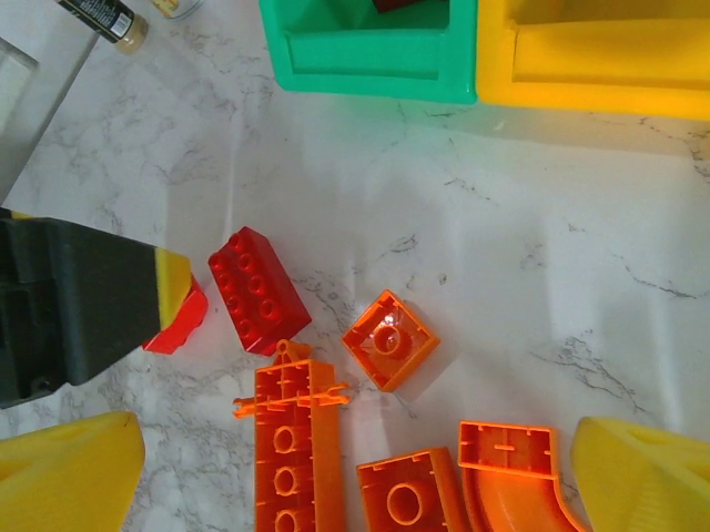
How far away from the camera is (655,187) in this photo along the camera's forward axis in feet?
0.538

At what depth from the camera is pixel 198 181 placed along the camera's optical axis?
0.305 meters

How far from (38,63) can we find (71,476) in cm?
59.0

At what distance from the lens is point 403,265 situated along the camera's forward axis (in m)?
0.207

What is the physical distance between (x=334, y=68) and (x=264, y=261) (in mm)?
103

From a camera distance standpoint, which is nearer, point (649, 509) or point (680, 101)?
point (649, 509)

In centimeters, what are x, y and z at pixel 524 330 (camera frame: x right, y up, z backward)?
(6.7, -2.4, -17.2)

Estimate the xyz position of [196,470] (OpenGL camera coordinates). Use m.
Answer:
(-0.084, -0.106, -0.229)

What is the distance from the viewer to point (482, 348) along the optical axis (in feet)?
0.583

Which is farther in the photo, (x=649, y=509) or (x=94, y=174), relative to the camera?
(x=94, y=174)

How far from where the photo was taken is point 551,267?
174 millimetres

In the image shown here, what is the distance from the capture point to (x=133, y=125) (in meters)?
0.375

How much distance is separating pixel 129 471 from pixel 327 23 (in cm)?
24.4

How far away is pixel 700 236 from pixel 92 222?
15.69 inches

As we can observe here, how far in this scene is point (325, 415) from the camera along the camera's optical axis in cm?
18.6

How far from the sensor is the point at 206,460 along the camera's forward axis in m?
0.228

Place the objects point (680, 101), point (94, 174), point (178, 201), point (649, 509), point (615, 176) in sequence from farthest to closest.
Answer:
1. point (94, 174)
2. point (178, 201)
3. point (615, 176)
4. point (680, 101)
5. point (649, 509)

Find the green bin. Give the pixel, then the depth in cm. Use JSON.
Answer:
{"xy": [366, 78], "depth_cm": 20.7}
